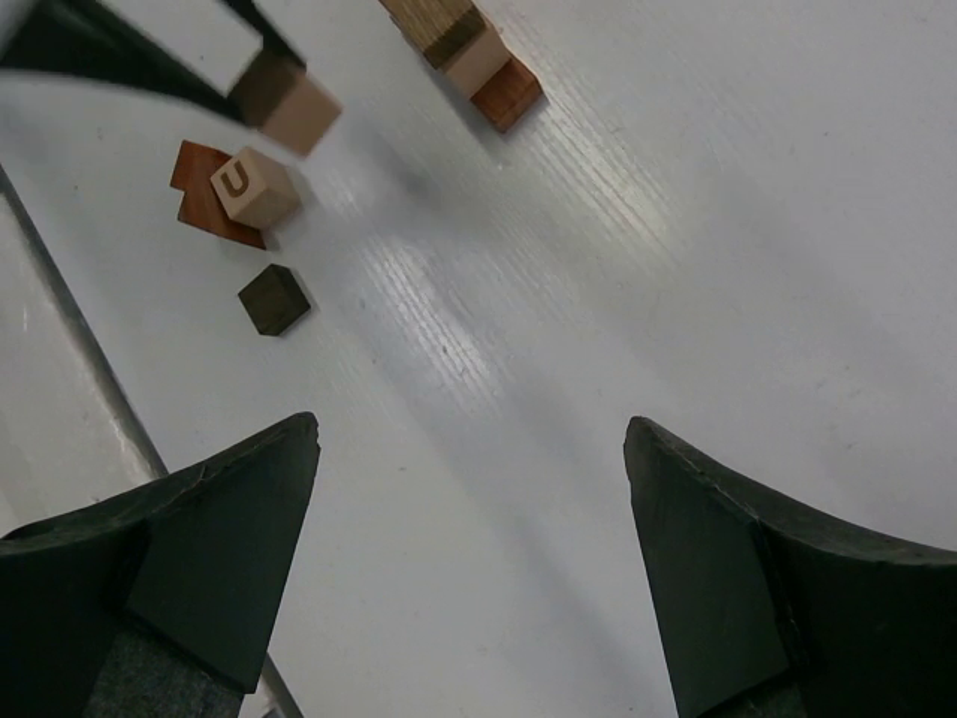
Ranking the objects by how close they appear to the image's bottom edge, closest first, does the dark brown block at pixel (274,299) rank above the light tan block at pixel (254,187)? Return JSON.
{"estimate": "yes"}
Scanning this photo from bottom to top, which of the light tan block at pixel (254,187) or the dark brown block at pixel (274,299) do you reach last? Return JSON.
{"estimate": "the light tan block"}
If the dark brown block at pixel (274,299) must leave the photo by the nearest side, which way does it travel, right or left? Return JSON.
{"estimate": "left"}
